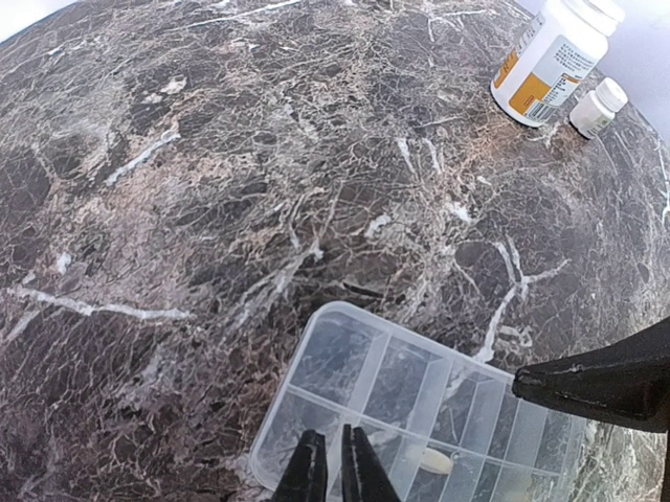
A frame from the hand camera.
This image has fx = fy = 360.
<question>Estimate the camera's range to the spot at <545, 71>.
A: 12.5 centimetres
B: 17.5 centimetres</question>
<answer>B</answer>
<question>distance from camera to the spot at <257, 203>?
A: 66.5 centimetres
B: 31.5 centimetres
C: 14.9 centimetres
D: 140.4 centimetres</question>
<answer>C</answer>
<question>Tell me how far it is between the spot at <204, 52> and the spot at <545, 71>.
A: 5.5 centimetres
B: 10.7 centimetres
C: 2.8 centimetres
D: 21.0 centimetres</question>
<answer>D</answer>
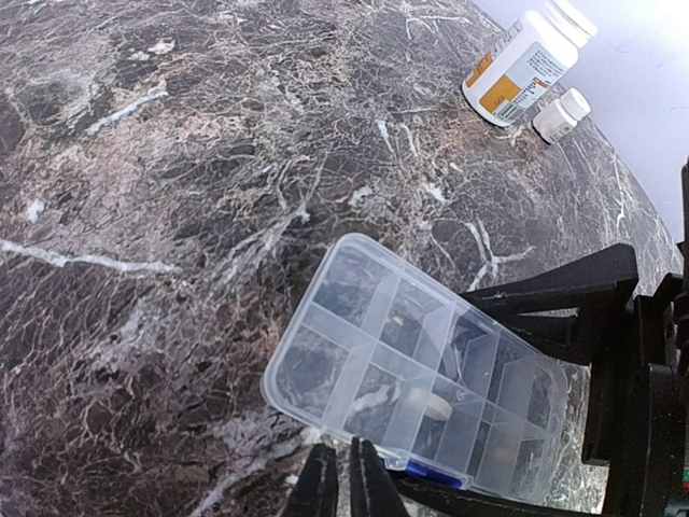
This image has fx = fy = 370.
<question>Estimate the camera's range to the spot at <74, 327>.
A: 9.7 centimetres
B: 15.2 centimetres</question>
<answer>A</answer>
<question>distance from camera to the spot at <342, 304>?
A: 13.4 centimetres
B: 6.6 centimetres</question>
<answer>A</answer>
<question>Tell me how far it is between the spot at <209, 460> and the spot at <210, 434>.</question>
<answer>0.8 centimetres.</answer>
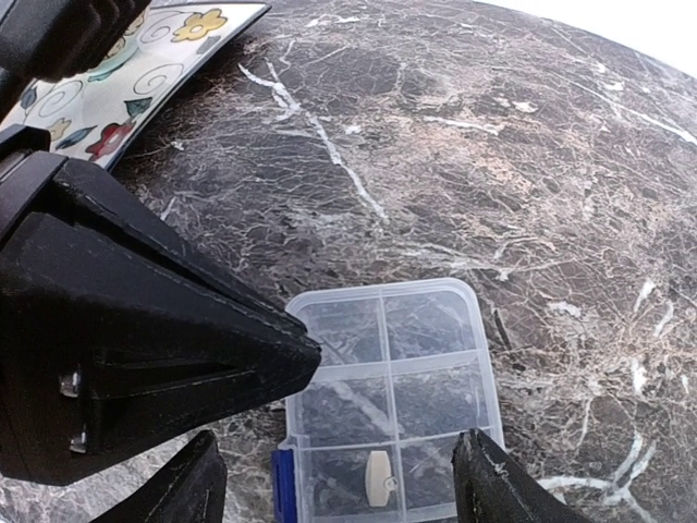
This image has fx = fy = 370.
<question>Estimate the camera's range to the spot at <158, 262>.
A: 7.8 centimetres
B: 4.3 centimetres
C: 2.4 centimetres</question>
<answer>A</answer>
<question>distance from camera to the spot at <77, 406>?
A: 12.4 centimetres
B: 3.7 centimetres
C: 5.6 centimetres
D: 8.3 centimetres</question>
<answer>C</answer>
<question>Tell me how far it is between the spot at <77, 406> and the spot at <114, 416>.
A: 2.1 centimetres
B: 3.7 centimetres
C: 6.4 centimetres
D: 11.1 centimetres</question>
<answer>A</answer>
